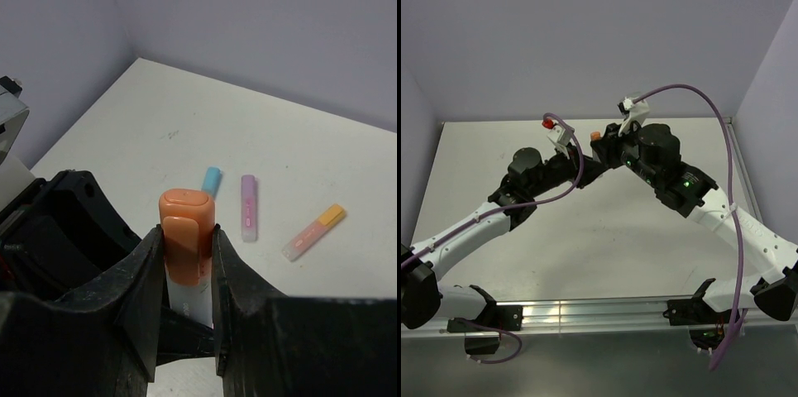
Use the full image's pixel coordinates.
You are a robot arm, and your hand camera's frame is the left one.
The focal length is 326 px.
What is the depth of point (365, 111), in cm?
57.7
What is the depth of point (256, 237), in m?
0.524
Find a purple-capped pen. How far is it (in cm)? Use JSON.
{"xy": [248, 206], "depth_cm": 53.7}
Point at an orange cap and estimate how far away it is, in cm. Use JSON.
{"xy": [331, 218], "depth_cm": 49.6}
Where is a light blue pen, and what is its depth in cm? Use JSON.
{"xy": [212, 180], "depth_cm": 57.9}
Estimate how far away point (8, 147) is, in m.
0.141
